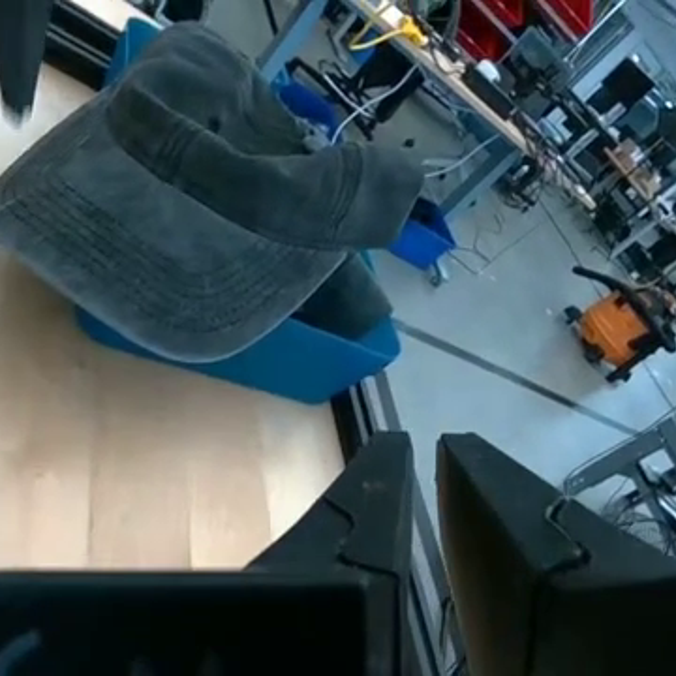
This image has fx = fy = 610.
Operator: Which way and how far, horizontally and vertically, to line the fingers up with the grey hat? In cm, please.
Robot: 10.5 centimetres to the left, 1.5 centimetres up
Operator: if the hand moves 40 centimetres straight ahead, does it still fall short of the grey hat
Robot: no
